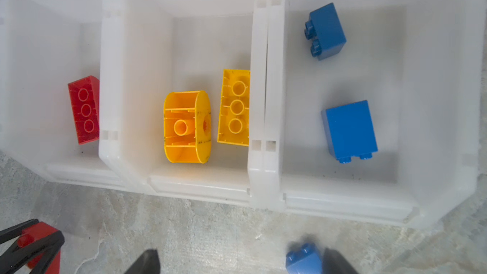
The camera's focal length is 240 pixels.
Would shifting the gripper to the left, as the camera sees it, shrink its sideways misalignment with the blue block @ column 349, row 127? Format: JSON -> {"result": "no"}
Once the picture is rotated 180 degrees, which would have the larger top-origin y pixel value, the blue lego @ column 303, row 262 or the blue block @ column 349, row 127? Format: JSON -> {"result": "the blue block"}
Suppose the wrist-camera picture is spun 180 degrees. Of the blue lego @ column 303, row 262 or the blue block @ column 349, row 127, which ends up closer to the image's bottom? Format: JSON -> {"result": "the blue block"}
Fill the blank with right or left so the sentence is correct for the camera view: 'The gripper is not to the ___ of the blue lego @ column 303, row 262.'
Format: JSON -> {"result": "right"}
